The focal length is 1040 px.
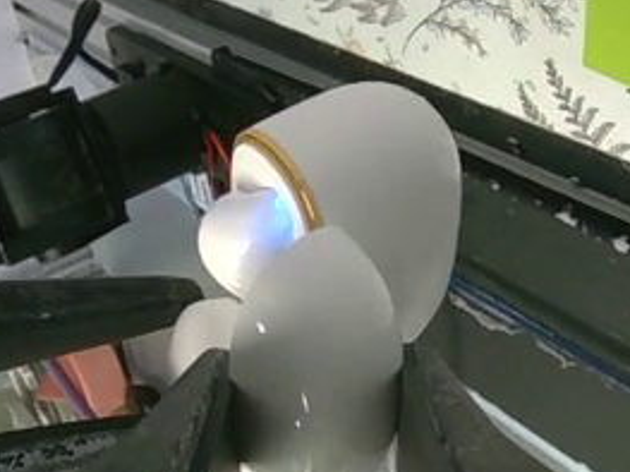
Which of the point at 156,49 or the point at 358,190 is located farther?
the point at 156,49

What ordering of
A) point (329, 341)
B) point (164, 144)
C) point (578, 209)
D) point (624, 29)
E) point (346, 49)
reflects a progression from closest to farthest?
point (329, 341) → point (624, 29) → point (578, 209) → point (346, 49) → point (164, 144)

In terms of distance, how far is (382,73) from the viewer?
457 mm

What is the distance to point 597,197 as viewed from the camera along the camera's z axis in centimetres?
37.6

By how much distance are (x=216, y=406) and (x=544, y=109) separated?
283 mm

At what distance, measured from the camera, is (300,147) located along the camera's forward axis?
13.8 cm

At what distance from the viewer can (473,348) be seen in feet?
1.56

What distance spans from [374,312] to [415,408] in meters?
0.02

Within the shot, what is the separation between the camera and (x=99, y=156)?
0.57 metres

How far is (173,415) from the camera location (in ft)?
0.36

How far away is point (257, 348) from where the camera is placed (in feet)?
0.41

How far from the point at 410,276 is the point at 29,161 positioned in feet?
1.39

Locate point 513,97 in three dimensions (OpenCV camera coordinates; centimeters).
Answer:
(7.4, -5.2, 38.6)

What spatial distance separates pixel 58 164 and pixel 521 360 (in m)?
0.26

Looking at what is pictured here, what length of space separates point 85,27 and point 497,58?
0.31m

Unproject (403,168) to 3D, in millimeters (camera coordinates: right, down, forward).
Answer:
(12, -9, 144)

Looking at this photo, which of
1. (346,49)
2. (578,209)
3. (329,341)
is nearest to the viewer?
(329,341)

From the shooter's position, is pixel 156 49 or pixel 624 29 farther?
pixel 156 49

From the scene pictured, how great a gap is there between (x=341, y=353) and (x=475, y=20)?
0.930 feet

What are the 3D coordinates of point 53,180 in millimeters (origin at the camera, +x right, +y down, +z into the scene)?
(-136, -29, 542)

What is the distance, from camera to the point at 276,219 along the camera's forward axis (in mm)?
136

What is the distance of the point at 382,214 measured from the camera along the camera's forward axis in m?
0.14

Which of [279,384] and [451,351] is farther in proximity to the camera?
[451,351]
